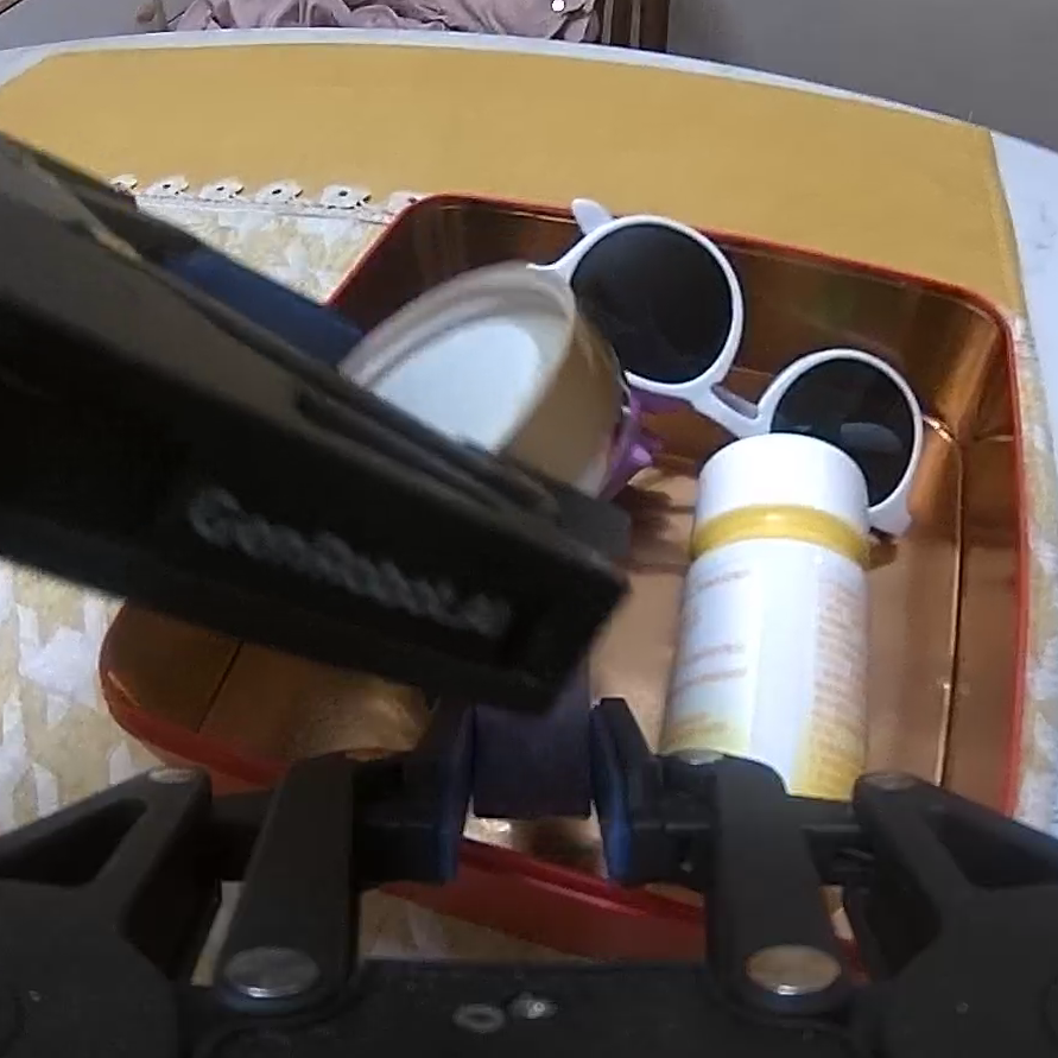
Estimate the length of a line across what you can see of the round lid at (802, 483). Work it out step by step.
Physical span ≈ 4.1 cm
Opposite edges: (701, 475), (865, 488)
Span in pixels = √((865 − 701)² + (488 − 475)²) = 165 px
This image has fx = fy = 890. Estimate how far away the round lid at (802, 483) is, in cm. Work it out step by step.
Depth = focal length × physical span ÷ span in pixels = 890 × 4.1 ÷ 165 = 22.1 cm
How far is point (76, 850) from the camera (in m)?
0.072
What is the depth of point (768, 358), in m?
0.269
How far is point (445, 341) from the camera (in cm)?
19.2
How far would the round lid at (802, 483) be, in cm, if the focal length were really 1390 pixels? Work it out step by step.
Depth = focal length × physical span ÷ span in pixels = 1390 × 4.1 ÷ 165 = 34.5 cm
